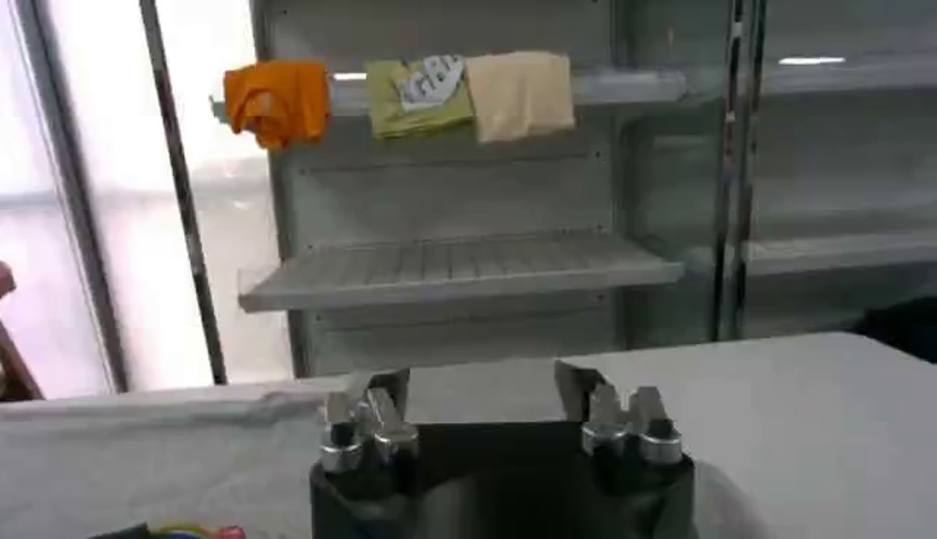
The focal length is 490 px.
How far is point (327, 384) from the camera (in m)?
0.418
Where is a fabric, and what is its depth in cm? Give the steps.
Pixel: (519, 81)
Edges: (472, 100), (570, 90)
Size in the image = sqrt((570 - 472)^2 + (100 - 90)^2) = 99 px
Actual size: about 18.4 cm
Depth = focal length * actual size / size in the image = 490 * 18.4 / 99 = 91.1 cm
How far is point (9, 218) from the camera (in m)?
1.510
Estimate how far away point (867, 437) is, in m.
0.310
